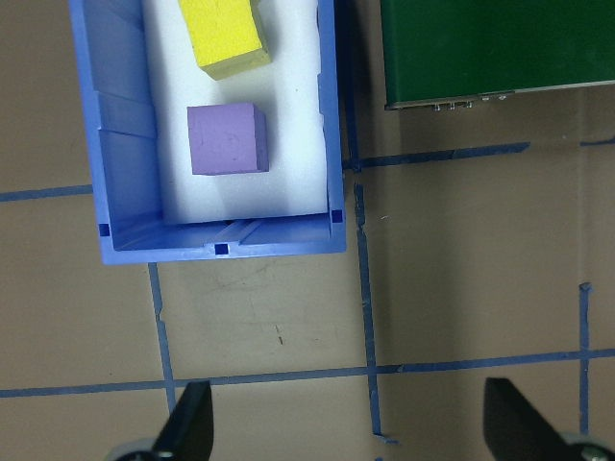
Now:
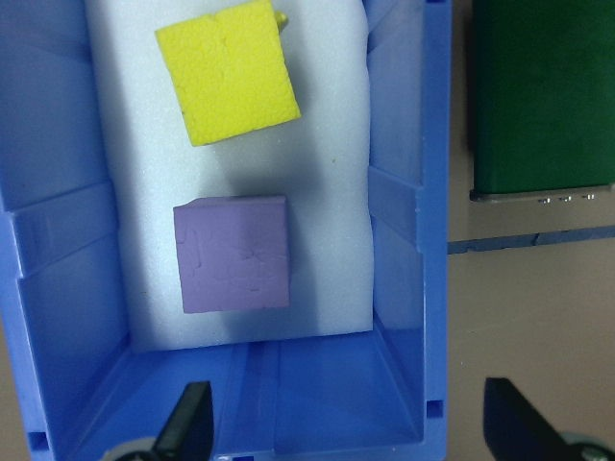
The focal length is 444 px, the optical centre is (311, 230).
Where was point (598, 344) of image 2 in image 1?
[510, 237]
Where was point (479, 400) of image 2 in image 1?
[418, 281]
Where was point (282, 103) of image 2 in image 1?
[250, 38]
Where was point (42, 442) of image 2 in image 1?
[106, 230]
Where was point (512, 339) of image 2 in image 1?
[440, 232]
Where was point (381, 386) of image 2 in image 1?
[319, 229]
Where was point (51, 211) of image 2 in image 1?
[117, 104]
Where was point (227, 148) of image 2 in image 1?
[227, 83]
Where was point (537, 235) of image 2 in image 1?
[452, 151]
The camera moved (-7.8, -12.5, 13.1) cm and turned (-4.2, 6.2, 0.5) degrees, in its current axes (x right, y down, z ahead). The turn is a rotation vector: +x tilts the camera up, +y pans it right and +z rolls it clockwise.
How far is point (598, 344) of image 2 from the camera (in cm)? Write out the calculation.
Match in image 1: (510, 237)
Lens distortion: small
Without the rotation = (510, 237) rotated by (4.2, -6.2, -0.5) degrees = (455, 203)
Parallax in x = 455 - 598 = -143 px
Pixels from centre = 455 - 311 = 144 px
Depth = (focal length * move right - pixels from centre * move ahead) / parallax = (444 * (-7.8) - 144 * 13.1) / (-143) = (-3463.2 - 1886.4) / (-143) = -5349.6 / (-143) = 37.4 cm
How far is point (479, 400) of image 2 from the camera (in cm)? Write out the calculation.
Match in image 1: (418, 281)
Lens distortion: small
Without the rotation = (418, 281) rotated by (4.2, -6.2, -0.5) degrees = (368, 247)
Parallax in y = 247 - 400 = -153 px
Pixels from centre = 247 - 230 = 17 px
Depth = (focal length * move down - pixels from centre * move ahead) / parallax = (444 * (-12.5) - 17 * 13.1) / (-153) = (-5550 - 222.7) / (-153) = -5772.7 / (-153) = 37.7 cm
